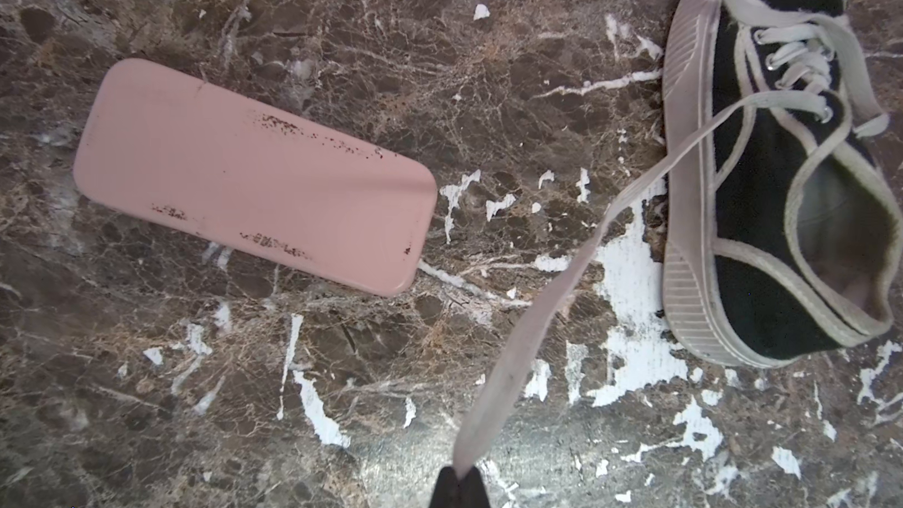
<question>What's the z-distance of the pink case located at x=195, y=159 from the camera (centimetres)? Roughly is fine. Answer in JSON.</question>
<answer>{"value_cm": 18}</answer>
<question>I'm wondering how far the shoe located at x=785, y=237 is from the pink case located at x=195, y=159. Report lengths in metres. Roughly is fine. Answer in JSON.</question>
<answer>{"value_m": 0.28}</answer>
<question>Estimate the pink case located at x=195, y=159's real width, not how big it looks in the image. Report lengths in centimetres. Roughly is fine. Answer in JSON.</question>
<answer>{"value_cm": 7}</answer>
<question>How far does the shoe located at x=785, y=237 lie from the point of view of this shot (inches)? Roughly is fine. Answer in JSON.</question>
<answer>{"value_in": 7}</answer>
